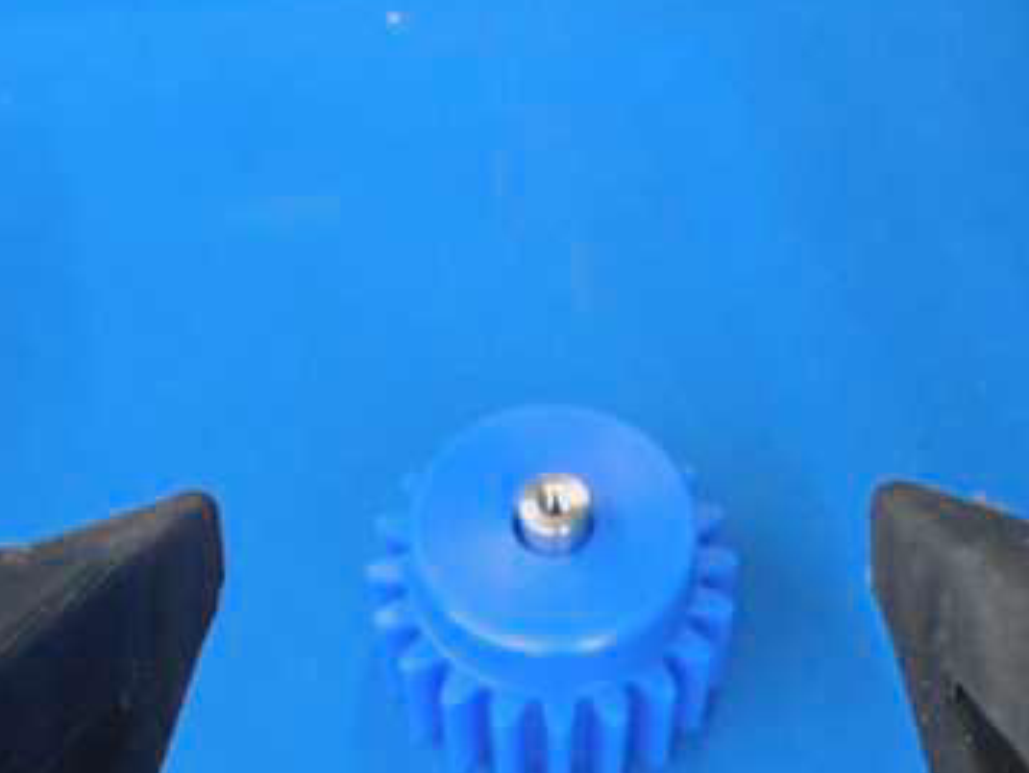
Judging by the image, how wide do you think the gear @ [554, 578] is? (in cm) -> 6.6 centimeters
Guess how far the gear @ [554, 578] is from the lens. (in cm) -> 30.7 centimeters
